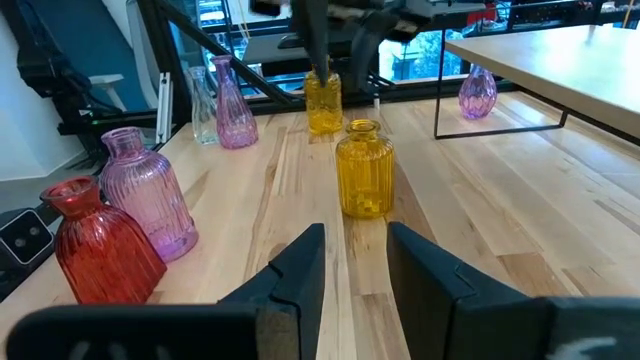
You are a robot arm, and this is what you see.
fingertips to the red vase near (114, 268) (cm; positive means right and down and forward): -18.0, 10.0, 12.0
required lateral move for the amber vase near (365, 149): right
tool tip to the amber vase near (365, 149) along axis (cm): 21.5
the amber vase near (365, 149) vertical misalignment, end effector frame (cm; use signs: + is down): 2.7
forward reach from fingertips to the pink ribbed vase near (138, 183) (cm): 17.0
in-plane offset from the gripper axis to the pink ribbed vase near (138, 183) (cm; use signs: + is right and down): -17.7, 4.6
